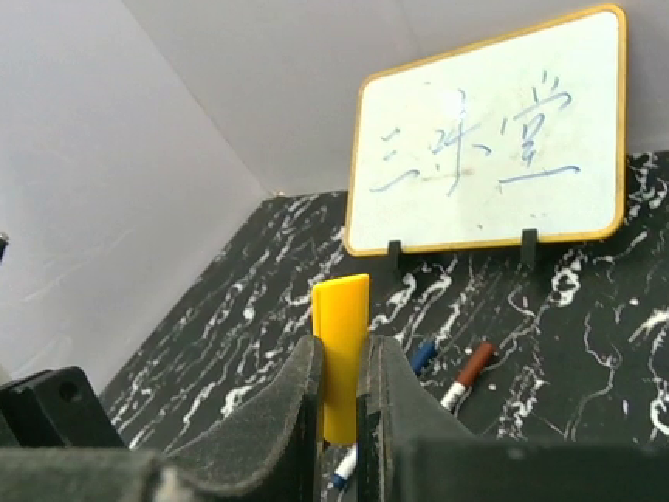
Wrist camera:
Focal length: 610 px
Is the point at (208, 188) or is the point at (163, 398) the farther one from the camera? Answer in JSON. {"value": "point at (208, 188)"}
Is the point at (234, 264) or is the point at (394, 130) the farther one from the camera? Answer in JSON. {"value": "point at (234, 264)"}
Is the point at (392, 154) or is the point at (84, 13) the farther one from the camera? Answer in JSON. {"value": "point at (84, 13)"}
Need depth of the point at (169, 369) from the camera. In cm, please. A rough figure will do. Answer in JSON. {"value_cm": 75}
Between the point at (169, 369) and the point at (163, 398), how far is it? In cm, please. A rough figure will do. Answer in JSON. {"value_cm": 5}
